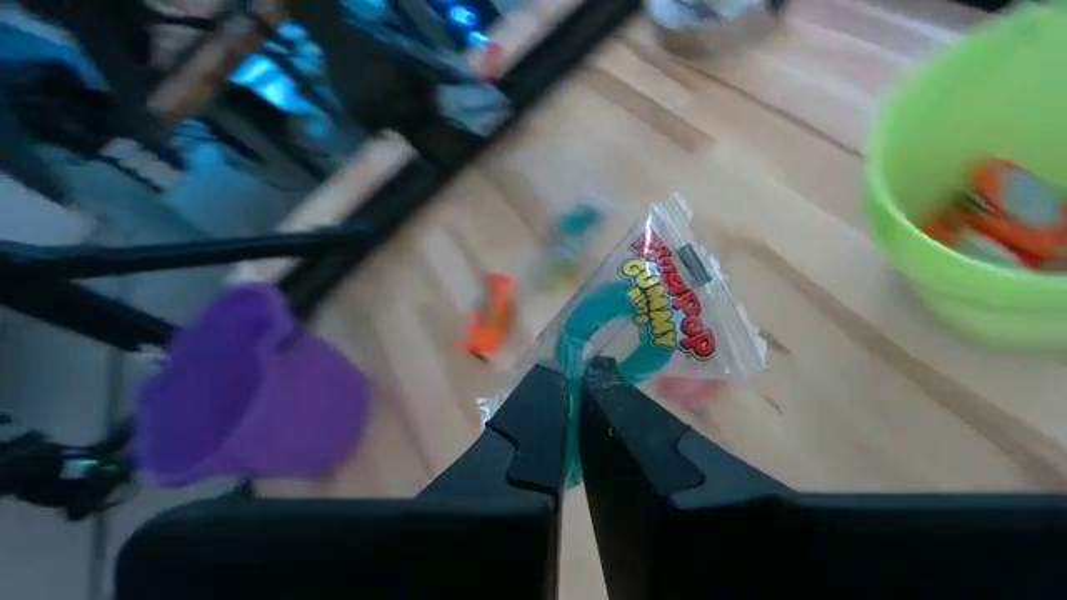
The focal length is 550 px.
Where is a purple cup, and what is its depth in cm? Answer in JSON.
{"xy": [275, 415], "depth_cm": 39.4}
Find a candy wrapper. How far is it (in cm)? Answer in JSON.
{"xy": [654, 315], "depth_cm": 10.0}
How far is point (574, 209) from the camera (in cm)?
49.3
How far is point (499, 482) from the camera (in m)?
0.061
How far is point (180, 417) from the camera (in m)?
0.458
